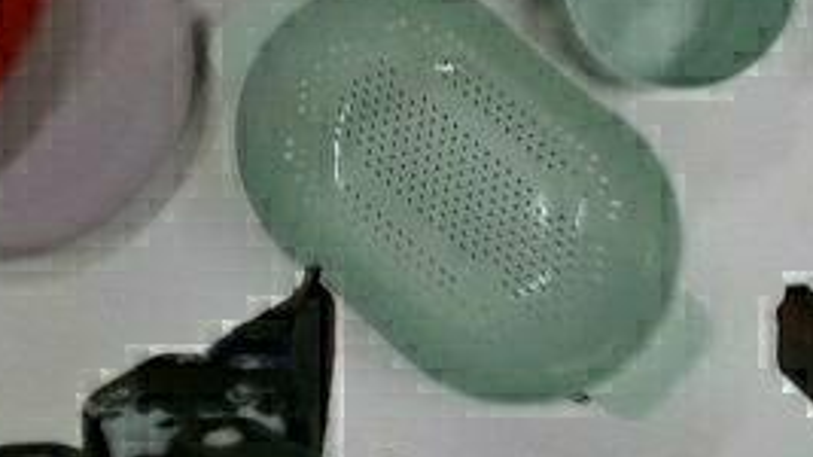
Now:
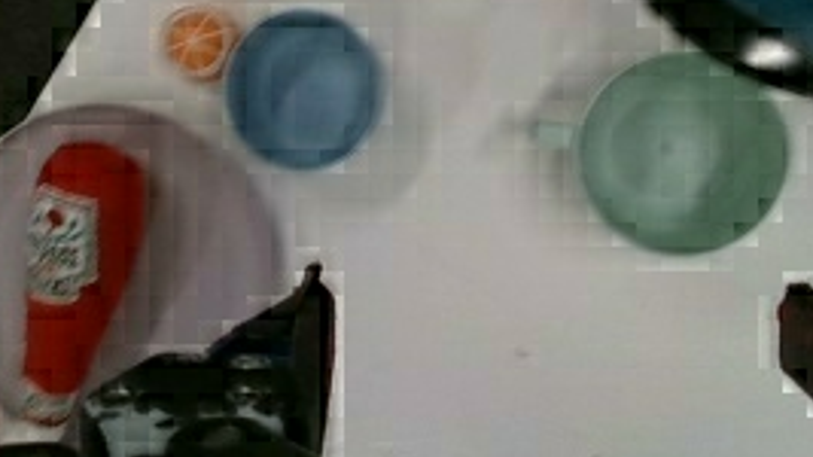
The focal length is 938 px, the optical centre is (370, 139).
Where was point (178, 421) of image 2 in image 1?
on the gripper
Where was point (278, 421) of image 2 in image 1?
on the gripper
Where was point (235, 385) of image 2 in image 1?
on the gripper
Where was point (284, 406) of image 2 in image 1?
on the gripper
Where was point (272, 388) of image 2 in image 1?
on the gripper
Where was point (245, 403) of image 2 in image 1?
on the gripper
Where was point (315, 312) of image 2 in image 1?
on the gripper
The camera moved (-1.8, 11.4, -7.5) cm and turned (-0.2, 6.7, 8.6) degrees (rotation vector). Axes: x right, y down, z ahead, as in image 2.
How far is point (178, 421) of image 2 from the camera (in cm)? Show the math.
In image 1: it moves with the camera, so can't triangulate
Estimated depth ≈ 10.5 cm
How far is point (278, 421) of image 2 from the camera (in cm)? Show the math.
In image 1: it moves with the camera, so can't triangulate
Estimated depth ≈ 10.9 cm
